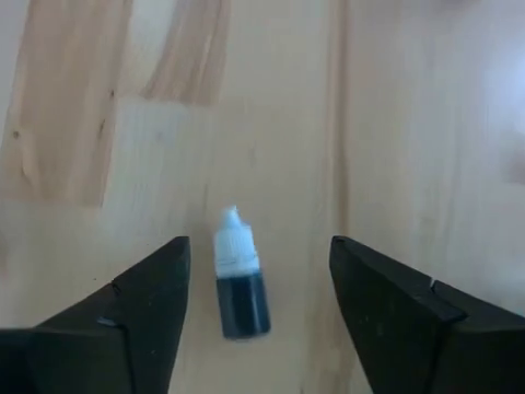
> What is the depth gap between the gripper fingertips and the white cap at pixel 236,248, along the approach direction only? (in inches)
0.8
